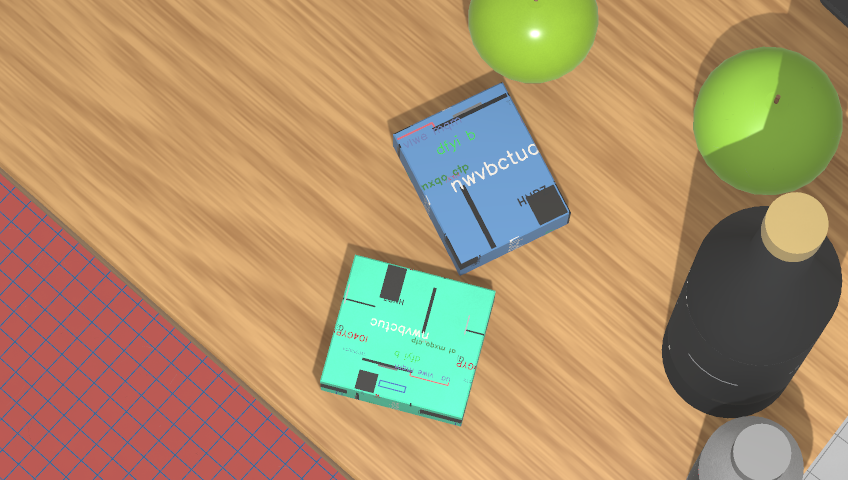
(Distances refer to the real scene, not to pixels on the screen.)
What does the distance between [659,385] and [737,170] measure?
0.131 meters

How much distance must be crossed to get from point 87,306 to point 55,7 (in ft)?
2.967

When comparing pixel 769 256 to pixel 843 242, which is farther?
pixel 843 242

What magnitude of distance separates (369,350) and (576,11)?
8.78 inches

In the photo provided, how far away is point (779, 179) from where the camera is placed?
5.577ft

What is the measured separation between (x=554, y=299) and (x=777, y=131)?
0.162m

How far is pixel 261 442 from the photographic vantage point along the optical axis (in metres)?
2.631

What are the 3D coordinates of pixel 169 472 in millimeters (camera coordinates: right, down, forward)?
(-219, 200, 2623)

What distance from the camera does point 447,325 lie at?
170.6 centimetres

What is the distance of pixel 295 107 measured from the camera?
69.47 inches

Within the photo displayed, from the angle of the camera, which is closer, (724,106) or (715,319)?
(715,319)

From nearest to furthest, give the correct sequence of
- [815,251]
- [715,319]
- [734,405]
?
[815,251]
[715,319]
[734,405]

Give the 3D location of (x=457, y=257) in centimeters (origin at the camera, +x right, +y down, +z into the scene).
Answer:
(1.9, 1.0, 171.7)

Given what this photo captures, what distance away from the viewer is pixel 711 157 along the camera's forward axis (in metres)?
1.710

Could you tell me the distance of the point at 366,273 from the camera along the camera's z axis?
171.3cm

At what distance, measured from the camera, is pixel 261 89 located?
5.797ft

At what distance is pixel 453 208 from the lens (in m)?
1.723
